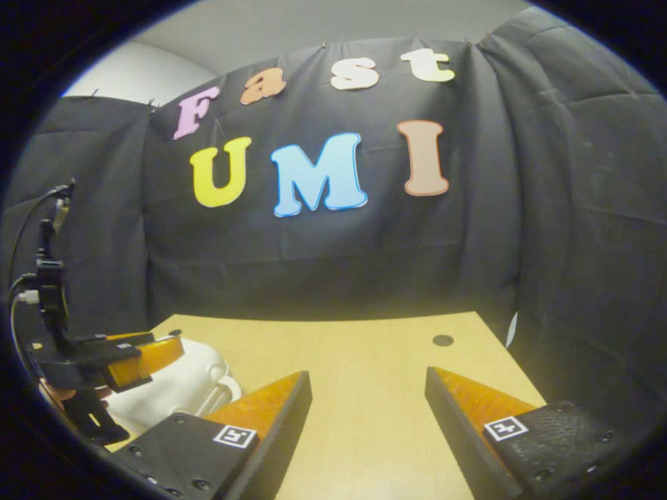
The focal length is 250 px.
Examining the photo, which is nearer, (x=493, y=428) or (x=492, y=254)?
(x=493, y=428)

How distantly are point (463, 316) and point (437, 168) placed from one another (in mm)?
547

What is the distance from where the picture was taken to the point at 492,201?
66.2 centimetres

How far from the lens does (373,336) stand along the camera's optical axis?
593mm

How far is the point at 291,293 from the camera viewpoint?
0.884m

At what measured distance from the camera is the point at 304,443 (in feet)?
0.918

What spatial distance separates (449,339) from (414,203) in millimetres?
493

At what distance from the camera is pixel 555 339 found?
1.450 ft

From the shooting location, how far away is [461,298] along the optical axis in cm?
74.5

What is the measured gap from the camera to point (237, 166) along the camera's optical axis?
89.1cm

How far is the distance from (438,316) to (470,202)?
43.6 cm

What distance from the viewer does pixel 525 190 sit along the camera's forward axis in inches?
23.46

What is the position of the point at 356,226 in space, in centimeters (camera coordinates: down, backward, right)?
(-8.8, -80.2, 7.4)

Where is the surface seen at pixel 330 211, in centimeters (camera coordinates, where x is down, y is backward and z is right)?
(-14.9, -81.8, -1.3)

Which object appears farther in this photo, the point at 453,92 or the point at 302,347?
the point at 453,92

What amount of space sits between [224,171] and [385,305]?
0.887 meters

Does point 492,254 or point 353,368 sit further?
point 492,254
